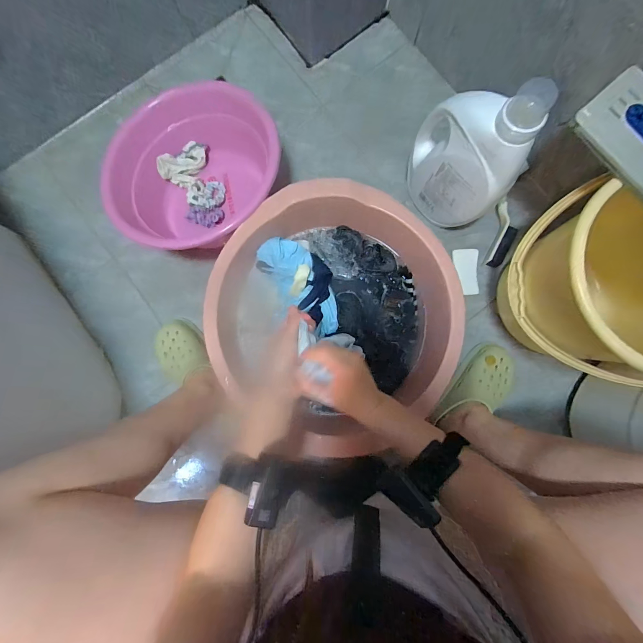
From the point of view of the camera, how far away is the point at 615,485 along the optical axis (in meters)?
0.318

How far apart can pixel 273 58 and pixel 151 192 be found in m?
0.448

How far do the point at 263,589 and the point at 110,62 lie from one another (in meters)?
1.035

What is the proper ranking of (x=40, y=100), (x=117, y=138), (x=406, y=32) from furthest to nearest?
(x=406, y=32) > (x=40, y=100) > (x=117, y=138)

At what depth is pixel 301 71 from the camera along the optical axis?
2.473 feet

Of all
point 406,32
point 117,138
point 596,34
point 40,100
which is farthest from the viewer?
point 406,32

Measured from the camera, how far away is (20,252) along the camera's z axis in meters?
0.656

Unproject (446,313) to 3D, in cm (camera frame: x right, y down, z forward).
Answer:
(21.4, -1.2, 53.3)

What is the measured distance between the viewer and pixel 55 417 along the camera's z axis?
2.431 ft

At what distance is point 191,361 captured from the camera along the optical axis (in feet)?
2.013

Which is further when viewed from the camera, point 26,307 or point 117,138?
point 26,307

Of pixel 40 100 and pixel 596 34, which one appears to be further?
pixel 40 100

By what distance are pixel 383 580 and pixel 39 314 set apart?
2.857 ft

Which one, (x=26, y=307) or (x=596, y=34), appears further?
(x=26, y=307)

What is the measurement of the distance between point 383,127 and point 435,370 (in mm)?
570

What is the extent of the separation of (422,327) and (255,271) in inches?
13.50

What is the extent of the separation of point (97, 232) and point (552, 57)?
0.958m

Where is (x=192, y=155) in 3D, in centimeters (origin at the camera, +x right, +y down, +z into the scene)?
(-28.9, -37.1, 69.7)

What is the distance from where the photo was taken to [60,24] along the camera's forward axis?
23.37 inches

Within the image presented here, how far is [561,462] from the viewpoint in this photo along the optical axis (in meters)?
0.403

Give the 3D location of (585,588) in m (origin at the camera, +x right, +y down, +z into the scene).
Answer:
(0.214, 0.217, 0.246)

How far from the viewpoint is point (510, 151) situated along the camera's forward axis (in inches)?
18.18

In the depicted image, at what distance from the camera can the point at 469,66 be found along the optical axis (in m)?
0.695
